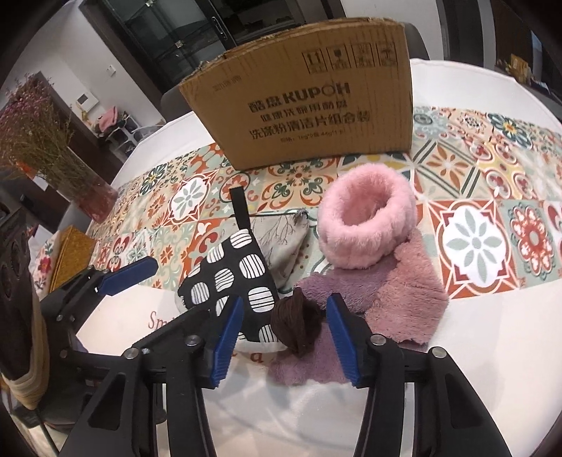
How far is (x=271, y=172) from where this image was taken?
271mm

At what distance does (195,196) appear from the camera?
313 mm

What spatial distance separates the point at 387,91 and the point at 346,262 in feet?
0.53

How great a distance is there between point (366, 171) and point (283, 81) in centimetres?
11.5

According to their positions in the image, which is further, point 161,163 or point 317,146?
point 161,163

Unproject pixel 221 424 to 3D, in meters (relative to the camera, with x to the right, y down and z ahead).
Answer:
(-0.060, 0.172, 0.145)

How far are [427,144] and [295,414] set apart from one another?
319mm

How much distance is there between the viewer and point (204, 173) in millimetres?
334

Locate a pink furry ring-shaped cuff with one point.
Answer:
[366,225]

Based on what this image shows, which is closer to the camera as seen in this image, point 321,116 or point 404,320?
point 404,320

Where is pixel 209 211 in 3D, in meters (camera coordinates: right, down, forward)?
(-0.103, -0.043, 0.282)

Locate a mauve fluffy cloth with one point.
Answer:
(397, 295)

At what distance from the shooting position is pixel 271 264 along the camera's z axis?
17.6cm

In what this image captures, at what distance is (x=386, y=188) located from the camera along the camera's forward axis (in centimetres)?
14.5

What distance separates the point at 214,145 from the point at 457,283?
436 mm

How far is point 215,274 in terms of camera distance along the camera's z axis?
0.16 meters

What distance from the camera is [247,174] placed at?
11.31 inches

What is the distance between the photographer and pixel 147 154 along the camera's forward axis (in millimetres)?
561

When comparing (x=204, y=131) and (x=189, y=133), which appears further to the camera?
(x=189, y=133)
